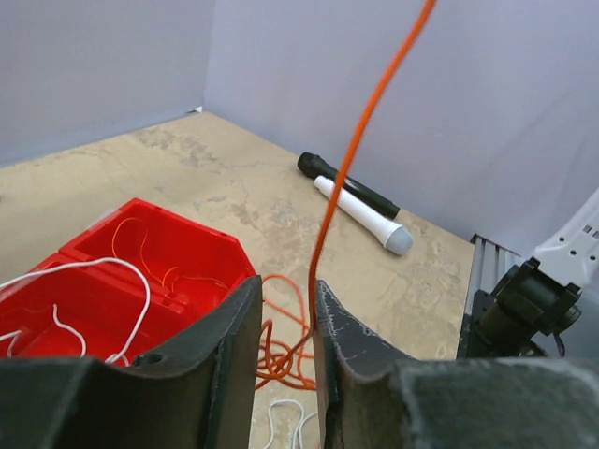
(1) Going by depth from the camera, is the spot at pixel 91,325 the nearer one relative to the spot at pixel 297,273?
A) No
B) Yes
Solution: B
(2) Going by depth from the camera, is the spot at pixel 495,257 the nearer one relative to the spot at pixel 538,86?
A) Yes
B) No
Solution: B
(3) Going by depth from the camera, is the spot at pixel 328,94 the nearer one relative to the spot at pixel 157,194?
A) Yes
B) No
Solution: B
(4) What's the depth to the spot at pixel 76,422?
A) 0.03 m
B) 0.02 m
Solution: A
